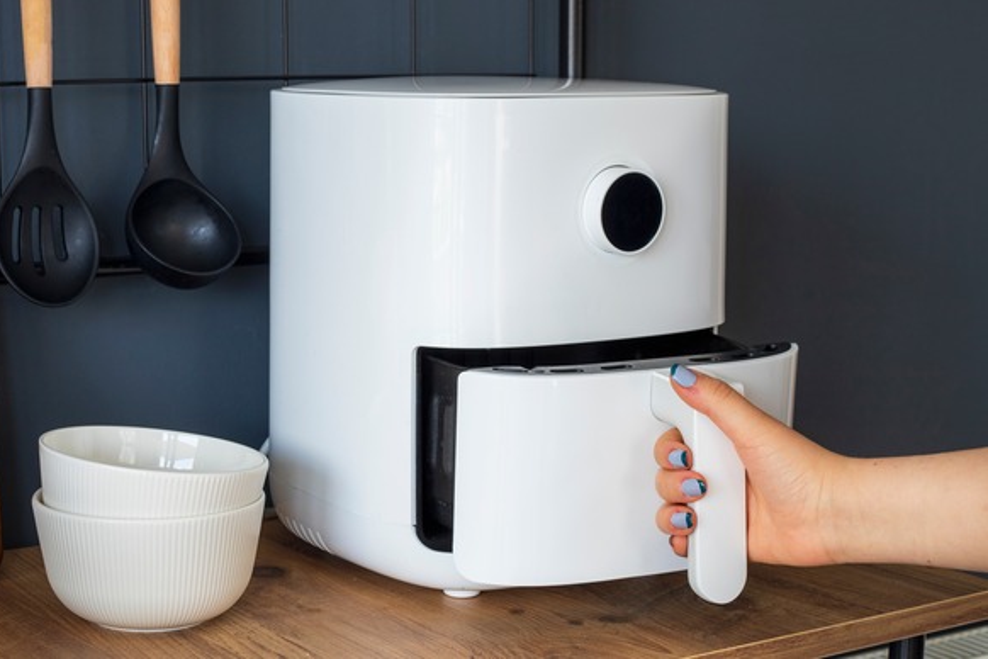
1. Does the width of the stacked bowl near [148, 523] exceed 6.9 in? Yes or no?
No
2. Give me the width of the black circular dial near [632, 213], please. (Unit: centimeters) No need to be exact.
5 cm
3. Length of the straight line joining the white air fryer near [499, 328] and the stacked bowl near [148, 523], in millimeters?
240 mm
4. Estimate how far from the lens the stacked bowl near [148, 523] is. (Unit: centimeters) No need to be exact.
142 cm
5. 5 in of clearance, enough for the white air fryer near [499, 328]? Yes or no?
No
